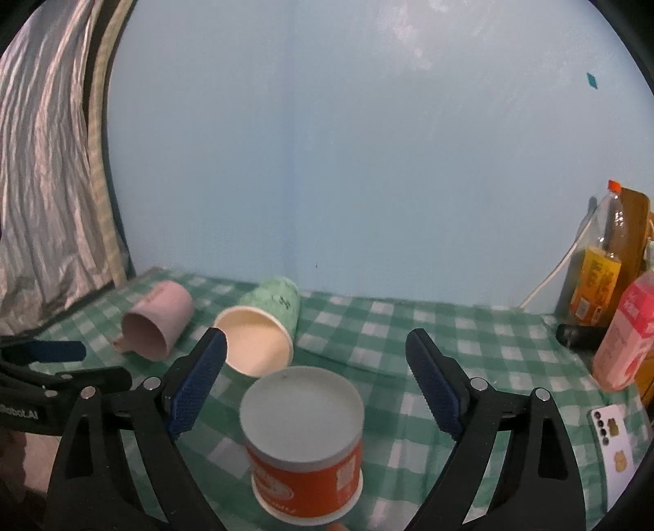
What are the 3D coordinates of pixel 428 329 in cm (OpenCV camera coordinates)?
(15.7, 9.0, 33.0)

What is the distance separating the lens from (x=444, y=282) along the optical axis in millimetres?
371

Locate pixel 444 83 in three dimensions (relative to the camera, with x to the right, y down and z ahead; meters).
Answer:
(0.180, -0.261, 0.257)

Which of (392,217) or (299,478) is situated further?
(392,217)

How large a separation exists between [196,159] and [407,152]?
37.0cm

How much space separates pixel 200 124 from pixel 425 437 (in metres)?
0.564

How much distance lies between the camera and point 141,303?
248mm

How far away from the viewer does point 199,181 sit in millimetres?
424

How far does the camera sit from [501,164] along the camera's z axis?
27.6 centimetres

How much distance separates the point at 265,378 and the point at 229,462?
0.380 feet

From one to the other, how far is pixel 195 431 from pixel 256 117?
1.415ft

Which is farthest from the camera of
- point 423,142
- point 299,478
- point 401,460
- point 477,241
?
point 477,241

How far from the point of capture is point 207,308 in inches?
14.90

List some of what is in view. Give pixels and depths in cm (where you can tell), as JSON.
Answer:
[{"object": "phone", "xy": [613, 440]}, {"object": "bottle", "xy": [609, 253]}, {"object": "pink carton", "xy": [625, 339]}, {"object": "curtain", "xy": [44, 184]}, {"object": "green checked tablecloth", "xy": [482, 360], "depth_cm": 25.6}]

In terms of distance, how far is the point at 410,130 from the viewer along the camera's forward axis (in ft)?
0.991

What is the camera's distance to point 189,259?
19.59 inches

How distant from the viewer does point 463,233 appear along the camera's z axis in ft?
1.097
